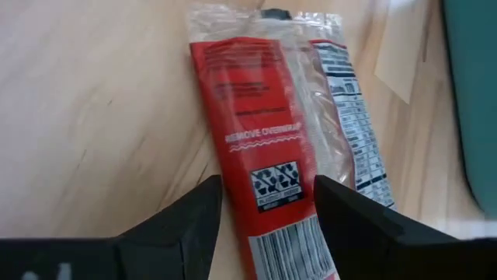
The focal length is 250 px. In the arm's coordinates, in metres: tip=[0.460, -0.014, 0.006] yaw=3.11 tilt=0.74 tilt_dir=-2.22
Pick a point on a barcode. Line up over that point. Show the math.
Barcode: pixel (290, 252)
Where the gripper would land: (271, 184)
Offset right in the image ≈ 0.007 m
Offset up in the image ≈ -0.028 m
Image right, in the arm's axes = (cos(yaw), sin(yaw)) = (cos(3.11), sin(3.11)) = (-1.000, 0.032)
Image up, in the arm's axes = (-sin(yaw), cos(yaw)) = (-0.032, -1.000)
Move = offset right × image right + offset up × image up = 0.007 × (-1.000, 0.032) + (-0.028) × (-0.032, -1.000) = (-0.006, 0.028) m
Goal = tip + move = (0.460, -0.014) + (-0.006, 0.028) = (0.454, 0.014) m
Distance to move = √((-0.006)² + 0.028²) = 0.029 m
Lined up before the move (within 0.02 m)? 0.029 ≥ 0.02, so no
